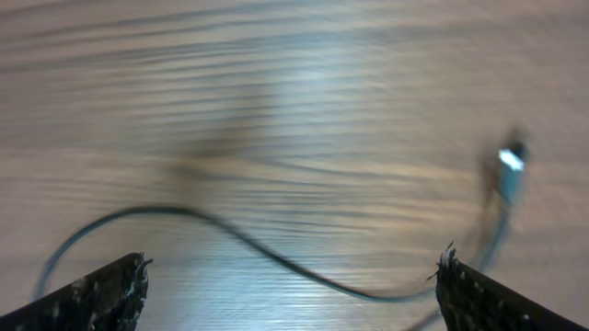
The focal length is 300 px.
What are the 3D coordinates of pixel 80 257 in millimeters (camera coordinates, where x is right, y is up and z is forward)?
(-153, -65, 211)

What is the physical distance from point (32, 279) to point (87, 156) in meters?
0.100

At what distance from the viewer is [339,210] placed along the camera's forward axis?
0.735ft

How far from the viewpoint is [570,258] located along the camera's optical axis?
254mm

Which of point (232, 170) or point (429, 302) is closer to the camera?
point (232, 170)

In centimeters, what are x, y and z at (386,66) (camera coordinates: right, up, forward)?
(6.3, 7.0, 20.9)

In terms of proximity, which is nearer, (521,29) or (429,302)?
(521,29)

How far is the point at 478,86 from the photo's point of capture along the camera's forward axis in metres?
0.218

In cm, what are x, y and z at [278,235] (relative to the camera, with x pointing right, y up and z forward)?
(-1.3, -5.2, 22.3)

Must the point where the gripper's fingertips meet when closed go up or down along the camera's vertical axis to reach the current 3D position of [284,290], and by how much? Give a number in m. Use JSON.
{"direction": "down", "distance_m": 0.063}

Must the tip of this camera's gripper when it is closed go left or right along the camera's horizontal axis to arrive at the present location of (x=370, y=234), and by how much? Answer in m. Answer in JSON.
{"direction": "right", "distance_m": 0.059}

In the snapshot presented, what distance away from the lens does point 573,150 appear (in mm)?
235

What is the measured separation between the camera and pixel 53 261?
20.9cm

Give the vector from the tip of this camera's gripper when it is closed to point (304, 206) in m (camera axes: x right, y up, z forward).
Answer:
(0.007, 0.004, 0.126)

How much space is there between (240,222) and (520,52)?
0.787 ft

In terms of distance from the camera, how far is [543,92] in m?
0.224

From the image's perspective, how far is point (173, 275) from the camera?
22.0cm

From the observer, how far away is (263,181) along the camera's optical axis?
214 millimetres

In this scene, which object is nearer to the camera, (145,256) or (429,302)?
(145,256)

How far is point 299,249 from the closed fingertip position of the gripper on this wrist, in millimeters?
135

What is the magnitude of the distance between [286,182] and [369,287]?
110mm

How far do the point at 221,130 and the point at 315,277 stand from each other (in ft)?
0.434

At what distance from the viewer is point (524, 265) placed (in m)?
0.250

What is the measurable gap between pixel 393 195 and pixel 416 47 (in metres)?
0.108

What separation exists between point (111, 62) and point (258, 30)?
0.096 m
